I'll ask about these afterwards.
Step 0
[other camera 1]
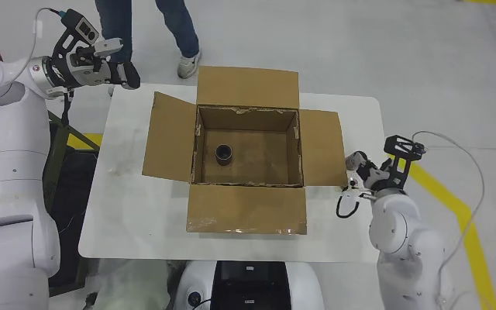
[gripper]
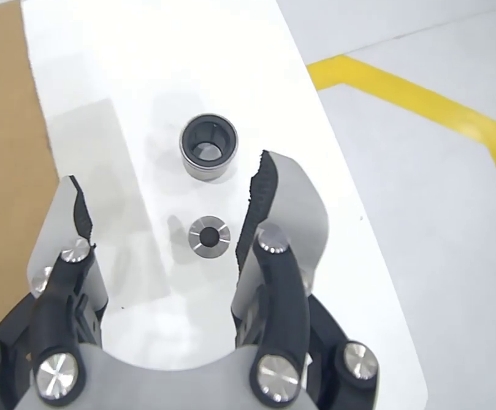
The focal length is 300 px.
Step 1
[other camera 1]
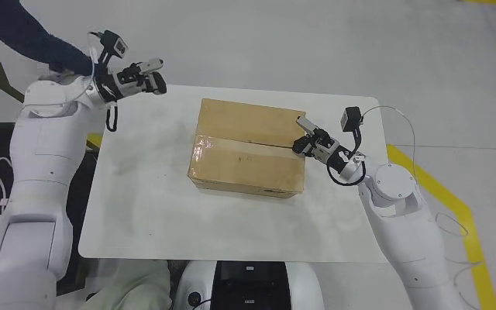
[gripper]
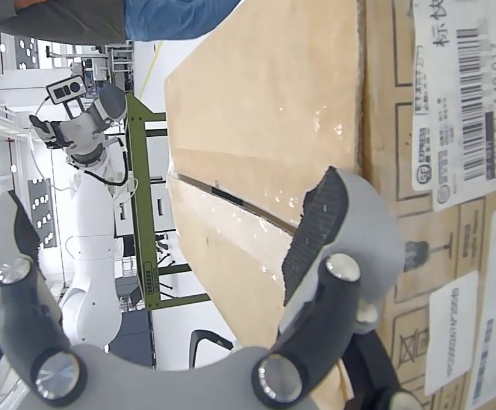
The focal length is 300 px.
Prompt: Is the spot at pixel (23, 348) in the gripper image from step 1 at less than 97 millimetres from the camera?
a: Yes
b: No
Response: a

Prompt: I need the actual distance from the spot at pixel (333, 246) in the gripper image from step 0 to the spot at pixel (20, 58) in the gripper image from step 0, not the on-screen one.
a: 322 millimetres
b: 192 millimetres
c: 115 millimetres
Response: a

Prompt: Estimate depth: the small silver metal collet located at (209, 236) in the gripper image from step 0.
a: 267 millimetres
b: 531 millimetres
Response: a

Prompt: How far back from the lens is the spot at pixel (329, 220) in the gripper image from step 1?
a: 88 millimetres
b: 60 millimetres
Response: a

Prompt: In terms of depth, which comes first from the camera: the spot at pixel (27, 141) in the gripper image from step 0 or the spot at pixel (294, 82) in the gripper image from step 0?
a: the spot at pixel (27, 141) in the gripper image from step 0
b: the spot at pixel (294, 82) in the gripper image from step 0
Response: a

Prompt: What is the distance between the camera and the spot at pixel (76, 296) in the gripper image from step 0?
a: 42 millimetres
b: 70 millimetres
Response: b

